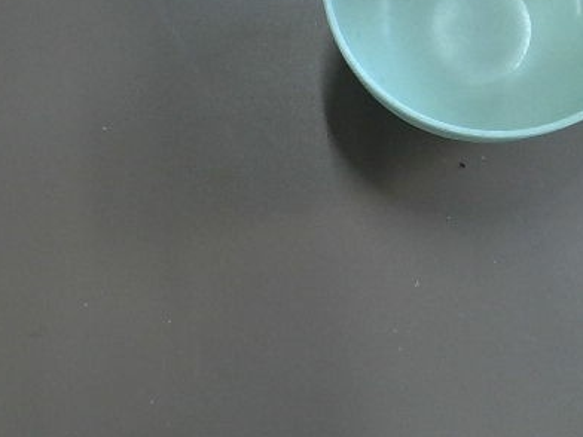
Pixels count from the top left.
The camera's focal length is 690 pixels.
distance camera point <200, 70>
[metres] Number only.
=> 0.332
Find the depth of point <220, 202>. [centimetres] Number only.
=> 32.2
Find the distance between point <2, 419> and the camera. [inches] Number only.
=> 12.5
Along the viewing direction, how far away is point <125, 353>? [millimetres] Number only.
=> 316
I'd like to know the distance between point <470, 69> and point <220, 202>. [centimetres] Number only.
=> 12.9
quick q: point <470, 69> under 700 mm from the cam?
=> yes
